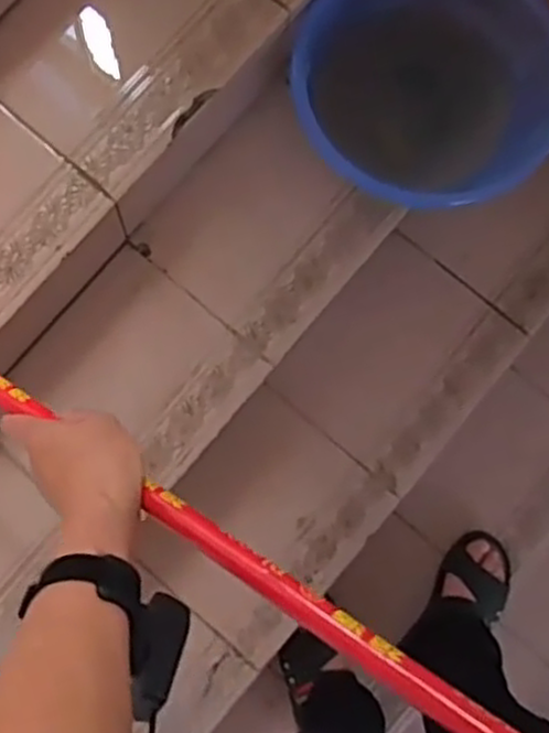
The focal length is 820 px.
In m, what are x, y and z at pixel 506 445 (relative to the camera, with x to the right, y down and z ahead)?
(0.374, 0.127, 1.424)

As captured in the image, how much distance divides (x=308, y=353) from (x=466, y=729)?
77.8 centimetres

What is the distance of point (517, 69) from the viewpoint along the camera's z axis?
1.068m

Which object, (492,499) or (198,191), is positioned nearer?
(198,191)

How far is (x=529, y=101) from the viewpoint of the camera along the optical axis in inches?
41.69

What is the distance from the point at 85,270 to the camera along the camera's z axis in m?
1.042

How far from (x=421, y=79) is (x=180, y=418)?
546mm

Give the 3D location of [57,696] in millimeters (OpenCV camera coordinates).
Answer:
(-104, 156, 386)

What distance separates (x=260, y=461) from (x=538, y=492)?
529 millimetres

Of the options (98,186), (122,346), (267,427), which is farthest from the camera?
(267,427)

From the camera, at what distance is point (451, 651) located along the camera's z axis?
1.283 m

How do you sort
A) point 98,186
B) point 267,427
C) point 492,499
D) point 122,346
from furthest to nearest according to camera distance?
1. point 492,499
2. point 267,427
3. point 122,346
4. point 98,186

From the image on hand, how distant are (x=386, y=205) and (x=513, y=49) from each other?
0.808ft

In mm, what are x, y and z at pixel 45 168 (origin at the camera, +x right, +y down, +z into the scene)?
(-265, -230, 907)

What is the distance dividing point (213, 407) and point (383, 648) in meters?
0.581

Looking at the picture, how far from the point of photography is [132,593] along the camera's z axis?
19.05 inches

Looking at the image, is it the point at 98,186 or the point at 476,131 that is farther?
the point at 476,131

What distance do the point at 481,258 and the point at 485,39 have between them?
0.331 meters

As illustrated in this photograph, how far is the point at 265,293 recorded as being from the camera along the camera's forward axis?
1.073 meters

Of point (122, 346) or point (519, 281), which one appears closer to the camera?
point (122, 346)

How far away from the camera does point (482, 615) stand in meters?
1.305

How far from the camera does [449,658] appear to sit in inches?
50.29

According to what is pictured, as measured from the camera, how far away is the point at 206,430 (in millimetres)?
1041
